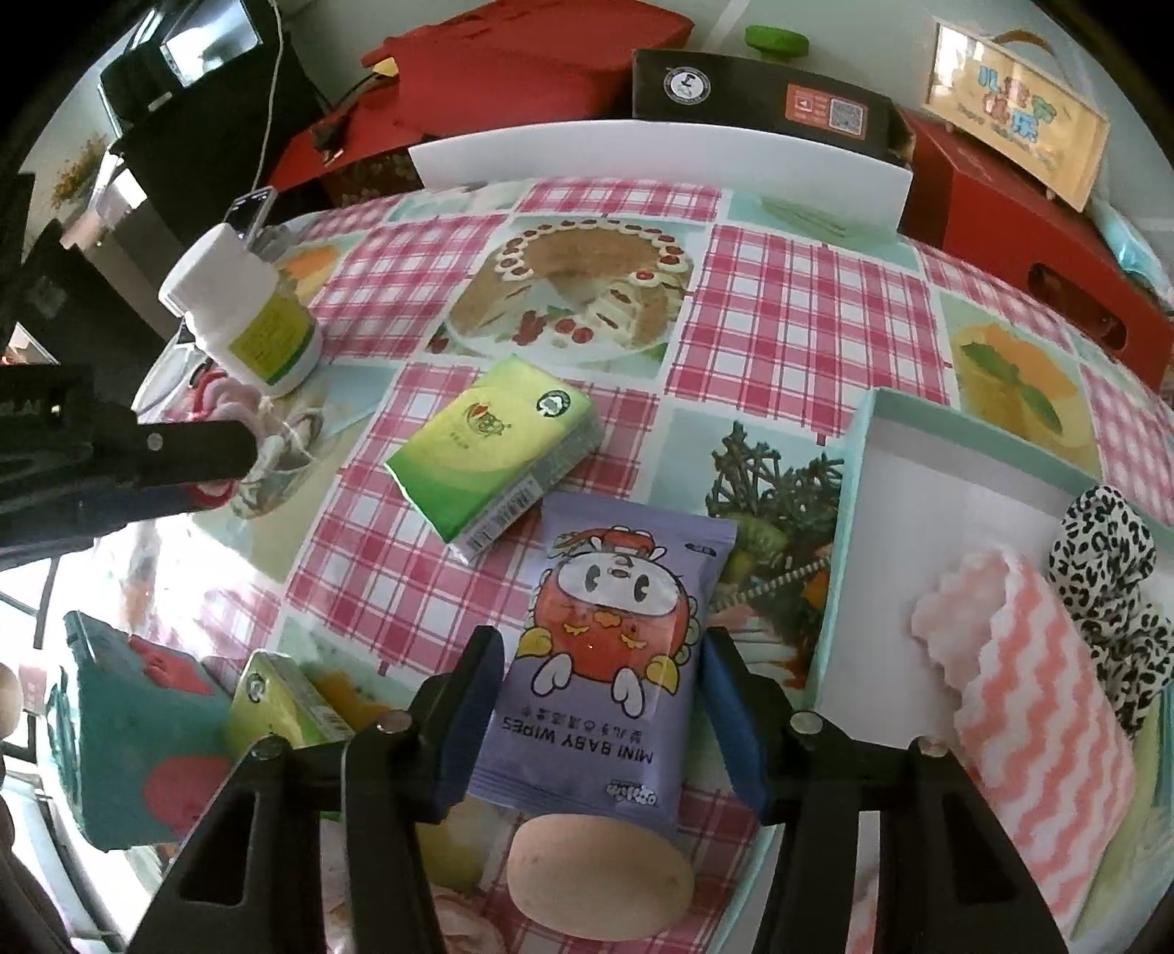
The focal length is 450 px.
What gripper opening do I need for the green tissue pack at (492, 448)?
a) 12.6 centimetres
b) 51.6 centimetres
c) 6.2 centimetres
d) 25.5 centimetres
c) 6.2 centimetres

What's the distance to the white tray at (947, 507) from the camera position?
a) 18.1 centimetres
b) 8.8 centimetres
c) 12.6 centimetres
c) 12.6 centimetres

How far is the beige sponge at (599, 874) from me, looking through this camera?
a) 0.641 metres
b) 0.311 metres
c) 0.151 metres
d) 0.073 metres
d) 0.073 metres

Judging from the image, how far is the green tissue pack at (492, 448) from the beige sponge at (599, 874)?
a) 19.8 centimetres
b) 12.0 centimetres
b) 12.0 centimetres

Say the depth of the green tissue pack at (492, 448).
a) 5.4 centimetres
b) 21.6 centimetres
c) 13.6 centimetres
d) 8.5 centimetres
c) 13.6 centimetres

